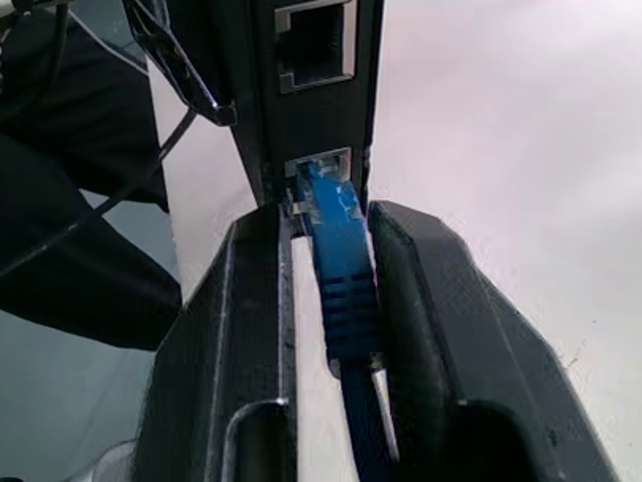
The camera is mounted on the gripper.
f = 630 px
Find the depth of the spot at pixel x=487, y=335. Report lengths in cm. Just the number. 6.8
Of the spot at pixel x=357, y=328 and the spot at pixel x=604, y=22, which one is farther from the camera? spot at pixel x=604, y=22
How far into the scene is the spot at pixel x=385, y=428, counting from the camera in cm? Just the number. 7.8
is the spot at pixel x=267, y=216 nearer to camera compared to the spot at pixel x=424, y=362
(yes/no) no
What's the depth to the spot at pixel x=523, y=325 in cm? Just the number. 7.0
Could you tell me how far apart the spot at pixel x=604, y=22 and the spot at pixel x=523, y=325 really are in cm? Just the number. 22.1
